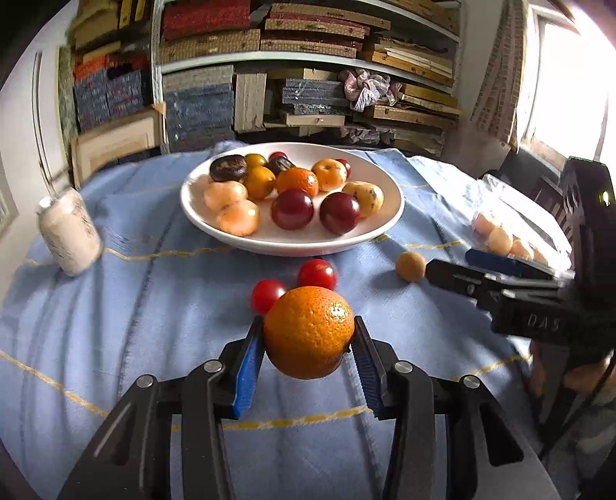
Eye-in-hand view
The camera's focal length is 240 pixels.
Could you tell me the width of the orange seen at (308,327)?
4.0 centimetres
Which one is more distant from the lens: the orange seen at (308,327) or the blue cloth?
the blue cloth
